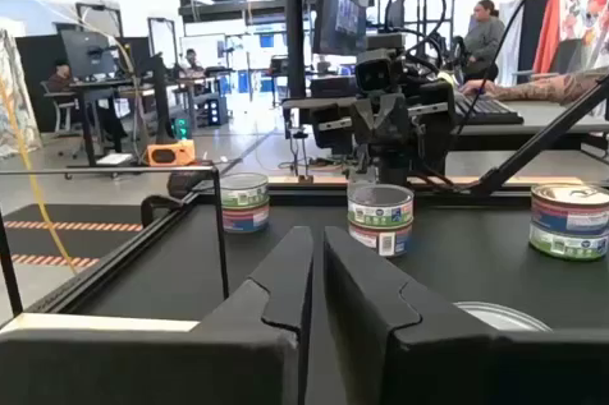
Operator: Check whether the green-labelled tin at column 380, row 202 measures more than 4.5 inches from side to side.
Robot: No
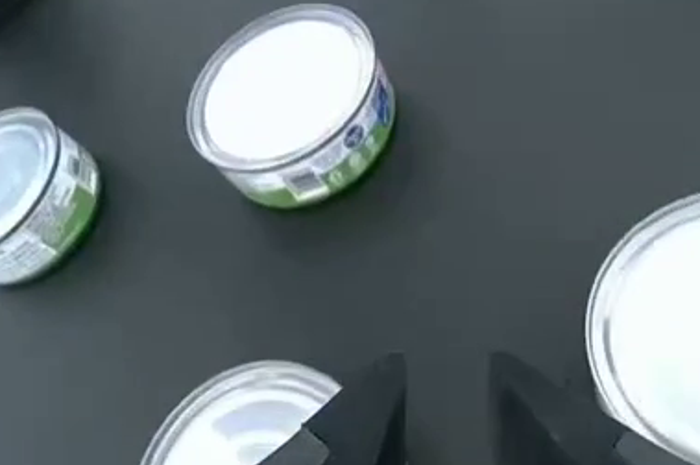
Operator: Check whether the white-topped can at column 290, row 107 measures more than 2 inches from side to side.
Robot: Yes
